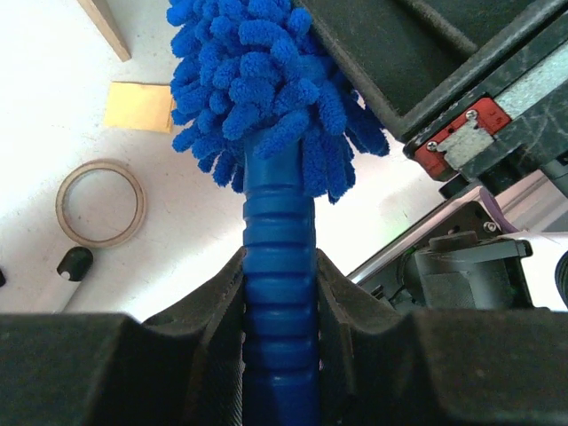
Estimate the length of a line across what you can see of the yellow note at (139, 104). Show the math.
True span ≈ 5.1 cm
Opposite edges: (137, 128), (142, 84)
Span in pixels = √((142 - 137)² + (128 - 84)²) = 44 px
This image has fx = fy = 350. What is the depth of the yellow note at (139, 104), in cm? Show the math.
Depth = focal length · true span / span in pixels = 350 · 5.1 / 44 = 40.6 cm
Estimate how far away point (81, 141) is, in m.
0.383
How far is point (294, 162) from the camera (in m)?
0.117
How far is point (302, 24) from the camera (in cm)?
10.5
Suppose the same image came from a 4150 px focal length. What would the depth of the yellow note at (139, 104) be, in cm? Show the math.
Depth = focal length · true span / span in pixels = 4150 · 5.1 / 44 = 481.0 cm
